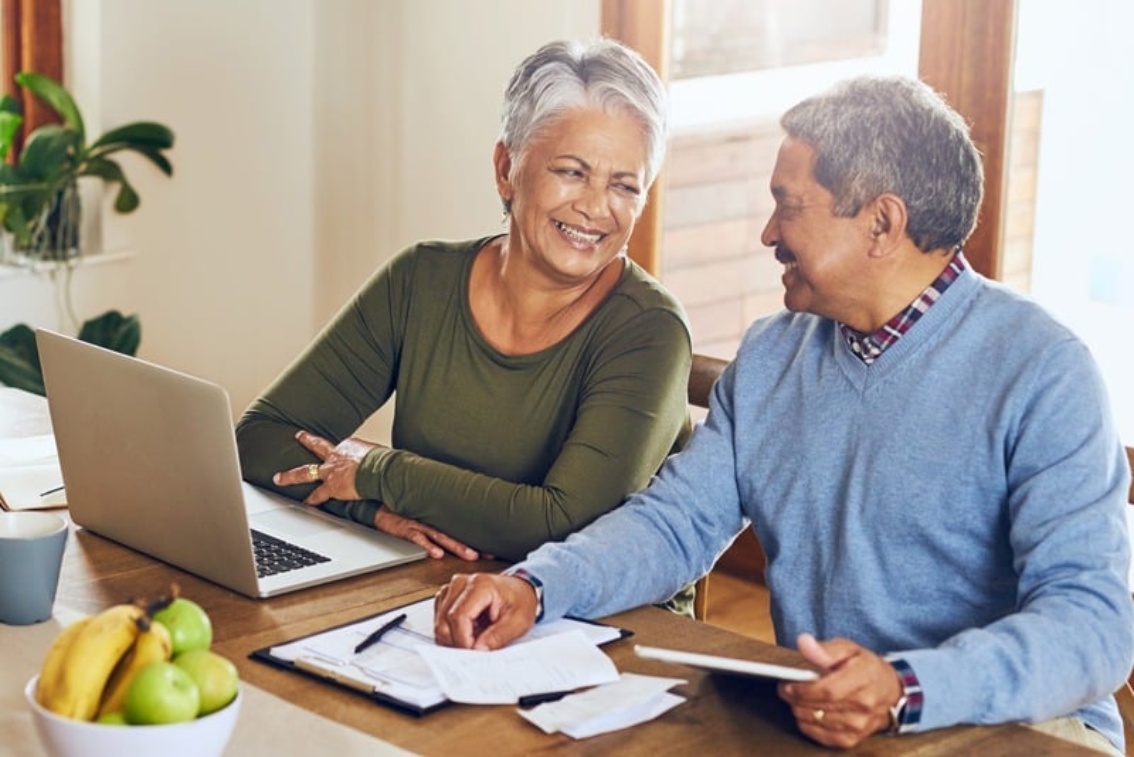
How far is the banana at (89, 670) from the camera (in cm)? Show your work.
Edges: (122, 604), (62, 717)
Actual span ≈ 10.6 cm
Span in pixels = √((122 - 62)² + (717 - 604)²) = 128 px
Focal length ≈ 2820 px
Distance = focal length · actual span / span in pixels = 2820 · 10.6 / 128 = 233.5 cm
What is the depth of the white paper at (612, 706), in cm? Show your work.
Edges: (541, 730), (686, 682)
Actual span ≈ 14.2 cm
Span in pixels = √((686 - 541)² + (730 - 682)²) = 153 px
Distance = focal length · actual span / span in pixels = 2820 · 14.2 / 153 = 261.7 cm
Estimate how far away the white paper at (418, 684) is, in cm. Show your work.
Edges: (256, 654), (621, 632)
Actual span ≈ 35.3 cm
Span in pixels = √((621 - 256)² + (654 - 632)²) = 366 px
Distance = focal length · actual span / span in pixels = 2820 · 35.3 / 366 = 272.0 cm
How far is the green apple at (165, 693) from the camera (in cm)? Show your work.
Edges: (122, 700), (200, 700)
Actual span ≈ 6.3 cm
Span in pixels = 200 - 122 = 78 px
Distance = focal length · actual span / span in pixels = 2820 · 6.3 / 78 = 227.8 cm
